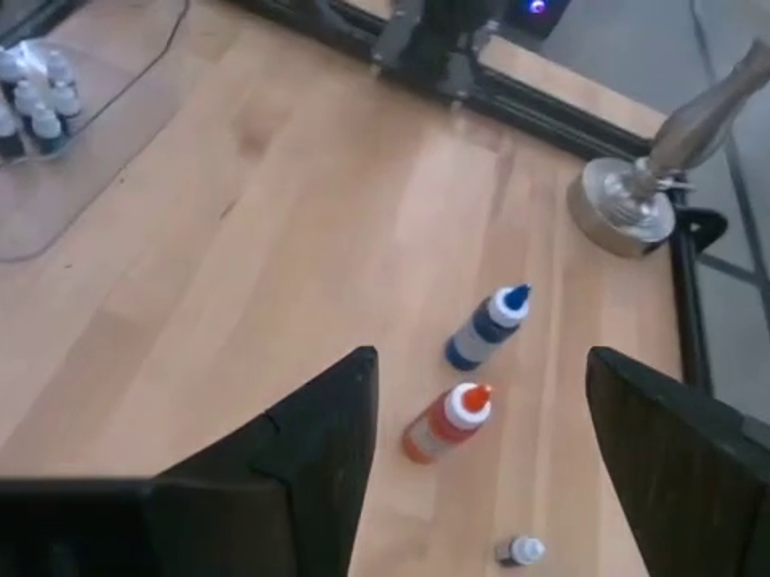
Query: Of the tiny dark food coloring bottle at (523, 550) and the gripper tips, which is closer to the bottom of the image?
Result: The tiny dark food coloring bottle at (523, 550)
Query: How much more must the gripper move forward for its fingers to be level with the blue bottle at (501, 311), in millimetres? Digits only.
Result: 260
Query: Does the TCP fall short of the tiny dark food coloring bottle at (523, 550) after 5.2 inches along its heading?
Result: Yes
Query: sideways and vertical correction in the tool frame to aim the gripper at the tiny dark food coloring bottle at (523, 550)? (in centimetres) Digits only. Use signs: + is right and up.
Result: [+5.8, -24.0]
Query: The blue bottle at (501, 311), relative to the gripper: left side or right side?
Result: right
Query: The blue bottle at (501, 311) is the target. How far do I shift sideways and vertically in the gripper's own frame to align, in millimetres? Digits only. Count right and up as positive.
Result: [+46, -98]
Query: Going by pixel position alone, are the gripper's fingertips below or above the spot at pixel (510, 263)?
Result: Below
